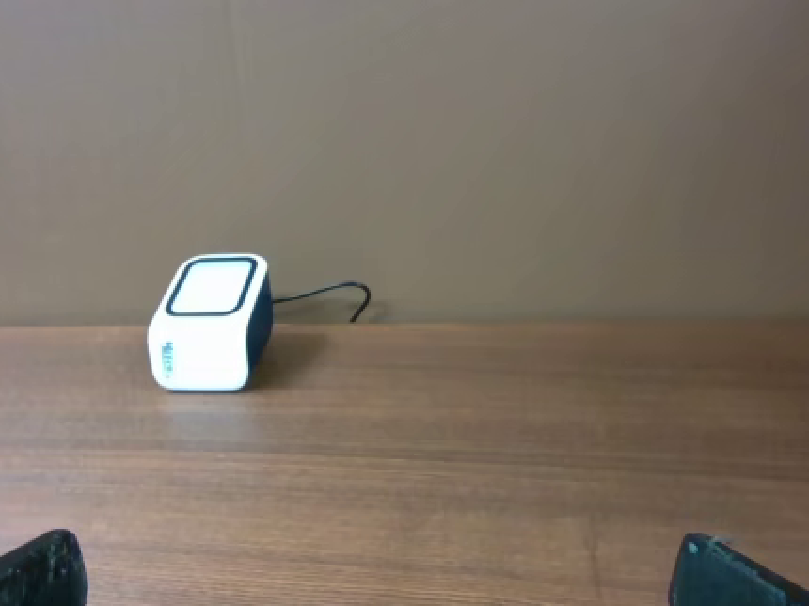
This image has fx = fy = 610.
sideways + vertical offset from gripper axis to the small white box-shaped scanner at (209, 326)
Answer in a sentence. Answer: In the gripper's own frame, pointing the fingers straight at the small white box-shaped scanner at (209, 326) calls for a shift of 14.4 centimeters left and 13.3 centimeters down.
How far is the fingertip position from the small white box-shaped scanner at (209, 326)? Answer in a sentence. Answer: Distance from the claw tips to the small white box-shaped scanner at (209, 326) is estimated at 44.2 centimeters.
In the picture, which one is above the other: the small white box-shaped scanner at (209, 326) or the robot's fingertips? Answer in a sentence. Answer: The small white box-shaped scanner at (209, 326) appears above the robot's fingertips in the picture.
